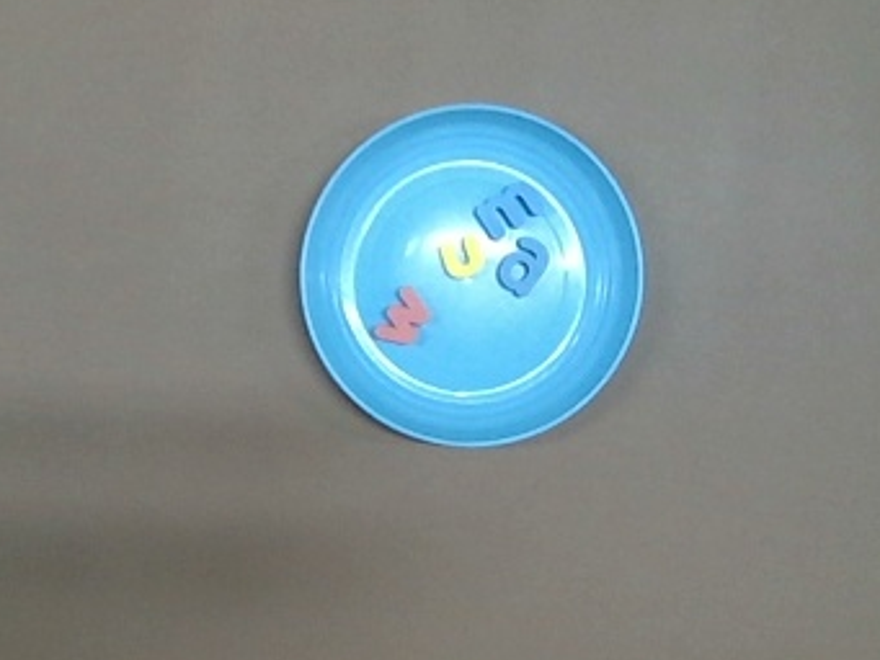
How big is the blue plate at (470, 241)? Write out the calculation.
Actual size ≈ 19.8 cm
Edge pixels: (350, 397), (591, 156)
Size in the image = √((591 − 350)² + (397 − 156)²) = 341 px
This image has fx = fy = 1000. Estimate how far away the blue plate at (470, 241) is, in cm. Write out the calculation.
Distance from the camera = focal length × actual size / size in the image = 1000 × 19.8 / 341 = 58.1 cm
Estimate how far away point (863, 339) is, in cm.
60.0
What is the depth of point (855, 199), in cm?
59.7
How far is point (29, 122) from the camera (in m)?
0.595
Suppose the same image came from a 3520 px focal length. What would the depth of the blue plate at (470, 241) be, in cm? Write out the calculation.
Distance from the camera = focal length × actual size / size in the image = 3520 × 19.8 / 341 = 204.4 cm
